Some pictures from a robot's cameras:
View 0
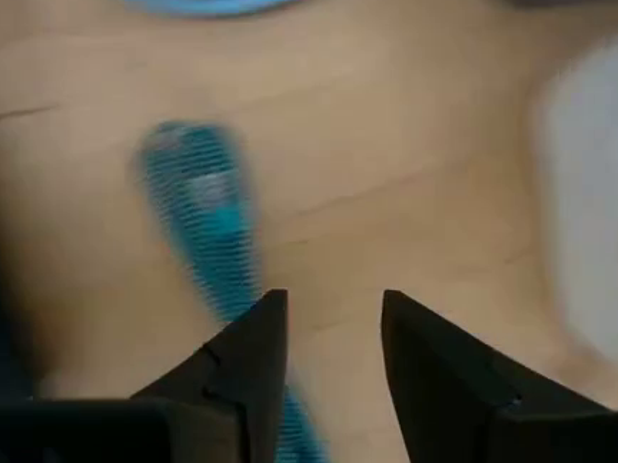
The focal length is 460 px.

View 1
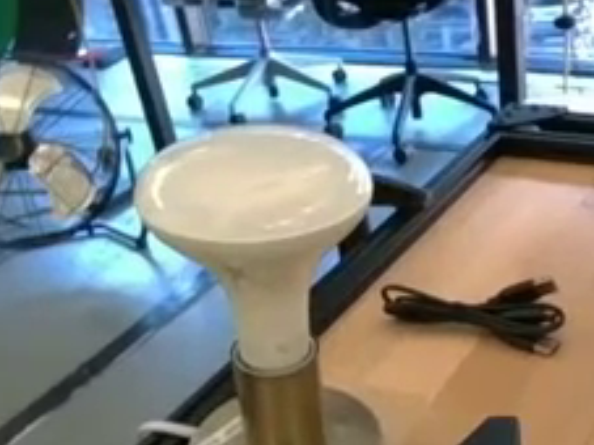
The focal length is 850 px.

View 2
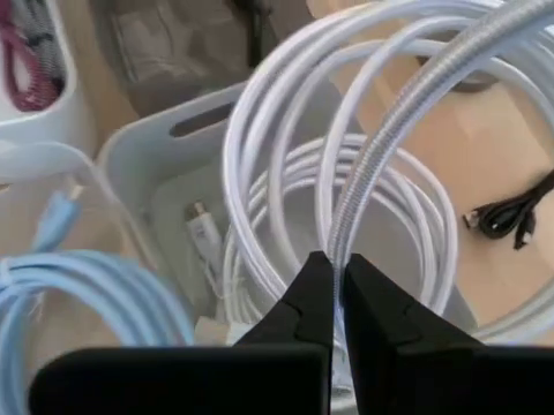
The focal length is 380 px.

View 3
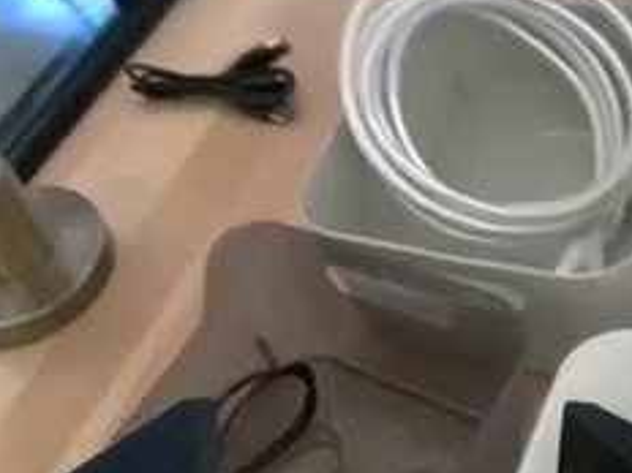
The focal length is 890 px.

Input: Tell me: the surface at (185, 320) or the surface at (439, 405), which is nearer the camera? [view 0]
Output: Should be the surface at (439, 405).
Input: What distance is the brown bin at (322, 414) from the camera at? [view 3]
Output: 0.385 metres.
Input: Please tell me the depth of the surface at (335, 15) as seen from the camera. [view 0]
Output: Depth: 0.182 metres.
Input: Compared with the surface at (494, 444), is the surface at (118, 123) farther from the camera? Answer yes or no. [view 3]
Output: yes
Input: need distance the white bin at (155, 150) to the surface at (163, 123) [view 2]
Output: Straight line: 0.022 metres.
